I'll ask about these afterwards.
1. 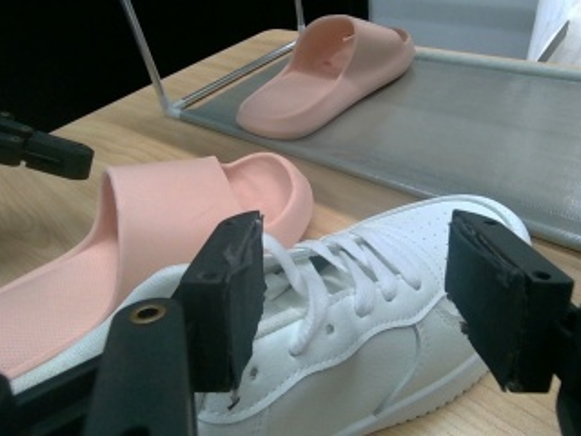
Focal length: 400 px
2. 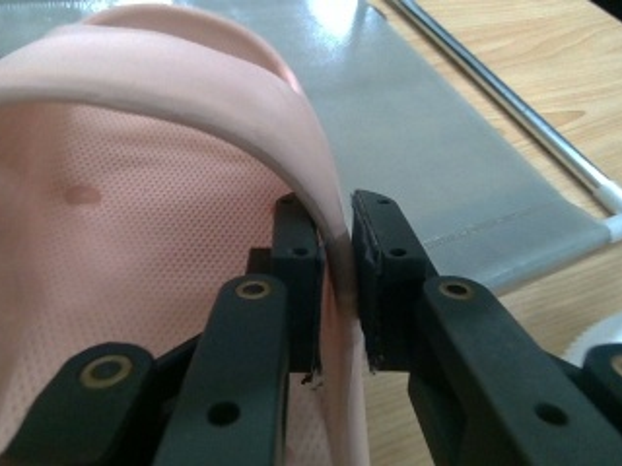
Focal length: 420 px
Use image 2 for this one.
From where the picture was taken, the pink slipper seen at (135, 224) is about 13 centimetres away.
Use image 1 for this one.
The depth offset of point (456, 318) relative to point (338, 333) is 3 centimetres.
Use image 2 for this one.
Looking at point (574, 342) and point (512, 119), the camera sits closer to point (574, 342).
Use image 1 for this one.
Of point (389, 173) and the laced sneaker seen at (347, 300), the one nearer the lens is the laced sneaker seen at (347, 300).
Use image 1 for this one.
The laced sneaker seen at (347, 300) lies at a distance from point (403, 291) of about 3 centimetres.
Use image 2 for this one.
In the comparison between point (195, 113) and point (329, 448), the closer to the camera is point (195, 113).
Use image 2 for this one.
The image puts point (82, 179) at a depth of 13 centimetres.
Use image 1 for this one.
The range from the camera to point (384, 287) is 15 centimetres.
